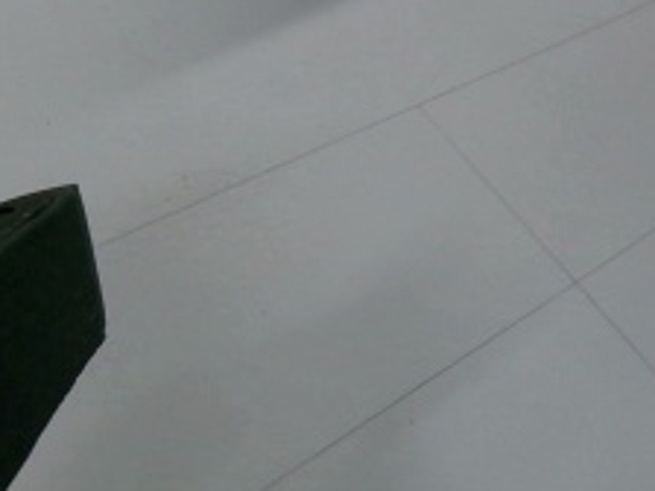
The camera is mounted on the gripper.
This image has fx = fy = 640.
How far is point (x=609, y=232) from me, looking through this camera? Use cm. Round it.
Answer: 23 centimeters
What distance separates point (x=65, y=100) from the camera? Use cm. Round it.
Answer: 24 centimeters
Which one is deeper in the image, point (x=185, y=387) or point (x=644, y=74)?
Answer: point (x=644, y=74)
Estimate the camera's range to point (x=317, y=308). Use cm. Round it.
Answer: 20 centimeters
